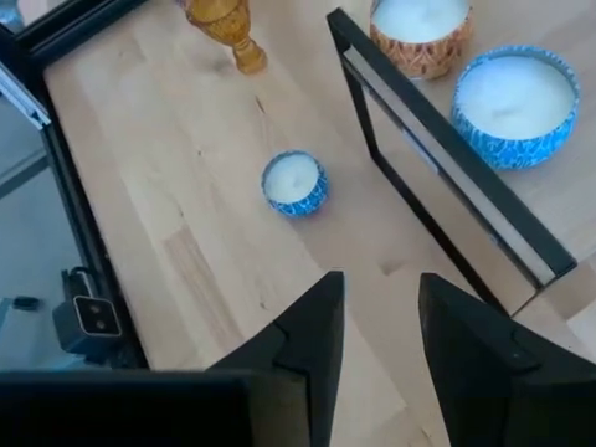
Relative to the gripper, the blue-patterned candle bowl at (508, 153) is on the right.
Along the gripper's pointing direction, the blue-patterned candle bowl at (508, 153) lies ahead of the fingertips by 10.2 cm.
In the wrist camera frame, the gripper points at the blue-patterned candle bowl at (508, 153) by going up.
